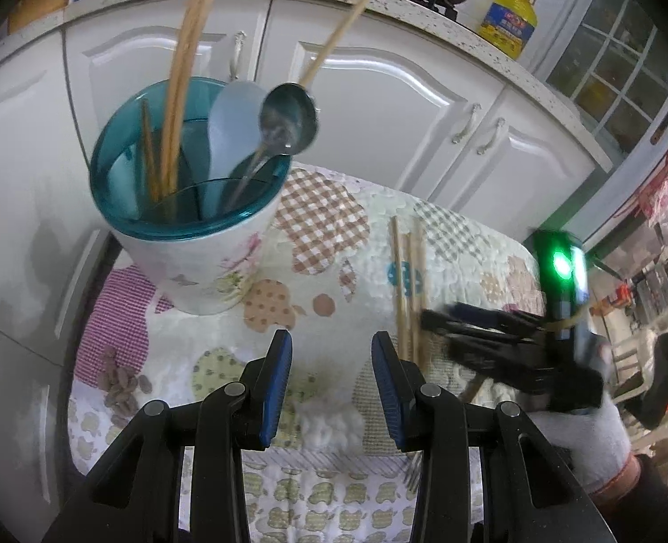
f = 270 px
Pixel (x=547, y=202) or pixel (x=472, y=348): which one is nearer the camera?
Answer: Pixel (x=472, y=348).
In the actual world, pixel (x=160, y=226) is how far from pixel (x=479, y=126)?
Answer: Roughly 58.3 cm.
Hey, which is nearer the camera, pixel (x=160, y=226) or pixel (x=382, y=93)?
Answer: Pixel (x=160, y=226).
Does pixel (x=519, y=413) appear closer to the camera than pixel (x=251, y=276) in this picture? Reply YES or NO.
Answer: YES.
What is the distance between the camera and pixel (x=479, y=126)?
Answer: Roughly 44.9 cm.
